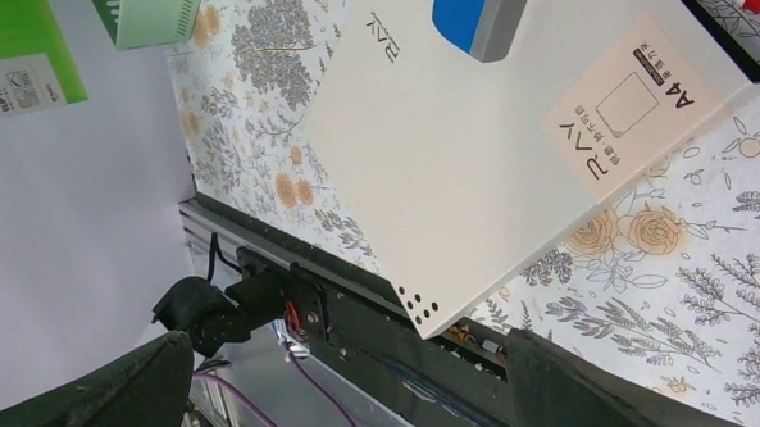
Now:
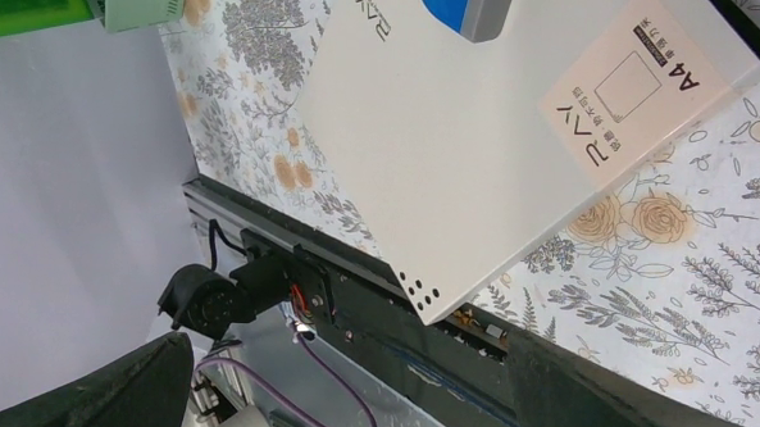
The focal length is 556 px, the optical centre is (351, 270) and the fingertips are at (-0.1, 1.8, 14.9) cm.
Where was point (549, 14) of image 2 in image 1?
[554, 38]
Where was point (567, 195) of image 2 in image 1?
[567, 207]
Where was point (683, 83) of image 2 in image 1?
[679, 102]
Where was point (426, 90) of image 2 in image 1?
[432, 108]
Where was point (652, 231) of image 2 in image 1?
[647, 243]
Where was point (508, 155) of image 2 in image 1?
[510, 170]
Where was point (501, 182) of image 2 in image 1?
[503, 196]
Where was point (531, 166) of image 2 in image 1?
[533, 180]
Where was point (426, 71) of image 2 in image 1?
[433, 90]
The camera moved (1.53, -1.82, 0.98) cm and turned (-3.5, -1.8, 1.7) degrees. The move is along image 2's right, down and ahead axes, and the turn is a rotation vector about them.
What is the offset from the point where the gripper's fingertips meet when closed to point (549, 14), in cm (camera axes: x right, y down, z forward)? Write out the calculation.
In image 1: (554, 38)
Lens distortion: small
Without the rotation = (554, 38) rotated by (3.5, 1.8, -1.7) degrees = (572, -13)
Parallax in y = -13 − 14 = -27 px
Pixels from centre = -13 − 270 = -283 px
Depth = (focal length × move down − pixels from centre × move ahead) / parallax = (556 × (-1.82) − (-283) × 0.98) / (-27) = (-1011.92 − (-277.34)) / (-27) = -734.58 / (-27) = 27.2 cm
Right of the camera = (x − centre x) × depth / focal length = (549 − 351) × 27.2 / 556 = 9.7 cm
Down from the camera = (y − centre y) × depth / focal length = (14 − 270) × 27.2 / 556 = -12.5 cm
From the fingertips = (right, down, depth) − fingertips = (9.7, -12.5, 27.2) − (-0.1, 1.8, 14.9) = (9.8, -14.3, 12.3) cm
Would closing now pinch that exact spot? no
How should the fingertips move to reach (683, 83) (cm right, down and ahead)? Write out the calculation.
In image 1: (679, 102)
Lens distortion: small
Without the rotation = (679, 102) rotated by (3.5, 1.8, -1.7) degrees = (705, 50)
Parallax in y = 50 − 83 = -33 px
Pixels from centre = 50 − 270 = -220 px
Depth = (focal length × move down − pixels from centre × move ahead) / parallax = (556 × (-1.82) − (-220) × 0.98) / (-33) = (-1011.92 − (-215.6)) / (-33) = -796.32 / (-33) = 24.1 cm
Right of the camera ≈ 14.6 cm
Down from the camera ≈ -8.2 cm
From the fingertips = (right, down, depth) − fingertips = (14.6, -8.2, 24.1) − (-0.1, 1.8, 14.9) = (14.7, -10.0, 9.2) cm
Would closing now pinch that exact spot? no
